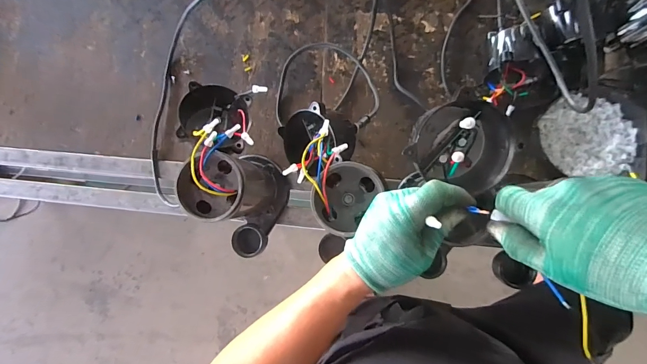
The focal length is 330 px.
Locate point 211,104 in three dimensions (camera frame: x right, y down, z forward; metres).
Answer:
(-0.163, -0.112, 0.482)

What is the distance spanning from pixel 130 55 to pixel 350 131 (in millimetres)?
485

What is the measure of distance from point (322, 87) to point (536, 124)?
1.173ft

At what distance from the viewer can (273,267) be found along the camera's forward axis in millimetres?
1355

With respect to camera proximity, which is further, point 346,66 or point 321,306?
point 346,66

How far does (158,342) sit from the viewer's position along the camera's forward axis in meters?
1.472

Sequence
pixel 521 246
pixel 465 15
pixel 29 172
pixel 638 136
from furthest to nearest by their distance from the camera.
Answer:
pixel 29 172, pixel 465 15, pixel 638 136, pixel 521 246

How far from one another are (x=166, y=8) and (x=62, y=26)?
23.4cm

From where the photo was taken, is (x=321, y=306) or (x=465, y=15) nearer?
(x=321, y=306)

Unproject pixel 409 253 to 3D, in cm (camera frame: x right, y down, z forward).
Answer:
(8.1, 6.8, 31.3)

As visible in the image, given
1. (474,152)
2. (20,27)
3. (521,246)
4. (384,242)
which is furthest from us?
(20,27)

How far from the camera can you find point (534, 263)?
10.46 inches

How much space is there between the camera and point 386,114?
1.951ft

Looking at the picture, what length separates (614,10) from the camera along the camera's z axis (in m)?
0.486

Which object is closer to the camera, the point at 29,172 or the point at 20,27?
the point at 20,27

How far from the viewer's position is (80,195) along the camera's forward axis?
0.634 metres

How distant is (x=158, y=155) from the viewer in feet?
2.063

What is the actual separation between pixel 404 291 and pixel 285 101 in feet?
3.220

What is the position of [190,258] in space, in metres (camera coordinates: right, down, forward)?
(-0.582, 0.334, 1.446)

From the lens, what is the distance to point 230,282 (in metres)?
1.366

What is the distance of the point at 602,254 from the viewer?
0.725 feet

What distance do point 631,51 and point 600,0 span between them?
4.26 inches

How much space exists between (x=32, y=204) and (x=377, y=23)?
5.703 ft
